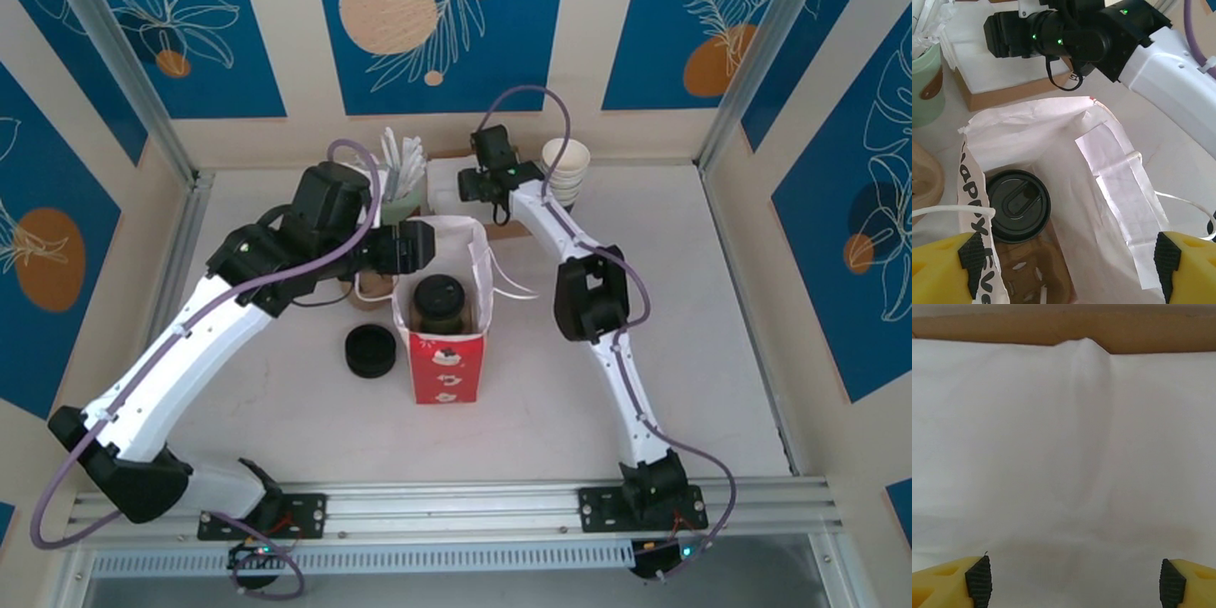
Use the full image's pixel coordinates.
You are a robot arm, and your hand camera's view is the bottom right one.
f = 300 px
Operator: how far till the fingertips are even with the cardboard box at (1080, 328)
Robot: 9.3 centimetres.
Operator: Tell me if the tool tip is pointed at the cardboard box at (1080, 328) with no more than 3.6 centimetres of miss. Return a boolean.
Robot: False
